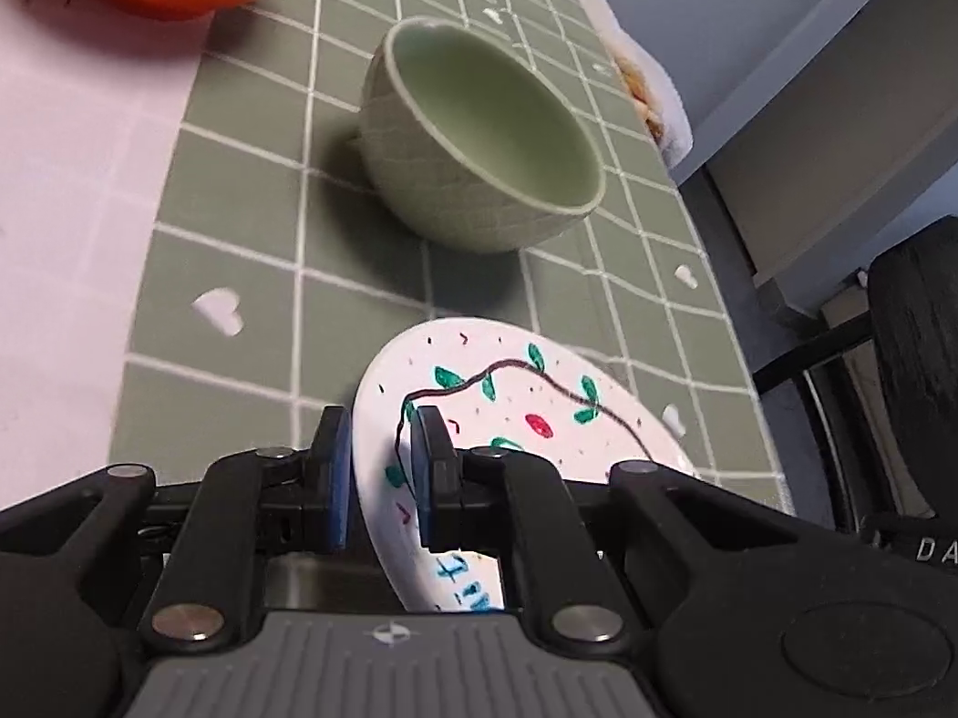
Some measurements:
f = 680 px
Input: How wide is the green bowl at x=489, y=124 where the fingers would close on it?
Output: About 3.3 inches.
Input: Find the distance between the green bowl at x=489, y=124 and the camera.
Output: About 11.0 inches.
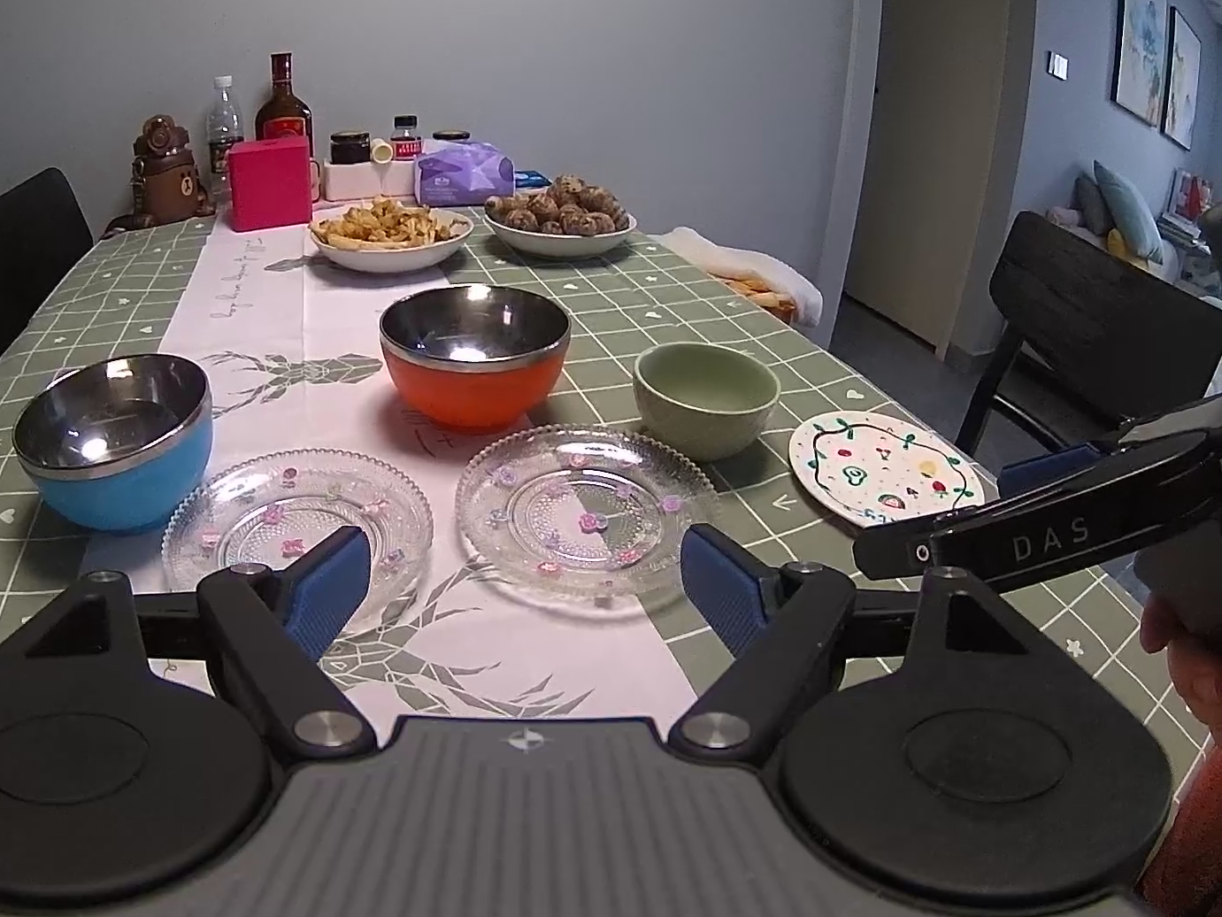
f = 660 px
Input: Find the distance between the blue bowl at x=111, y=477 and the camera.
Output: About 11.2 inches.
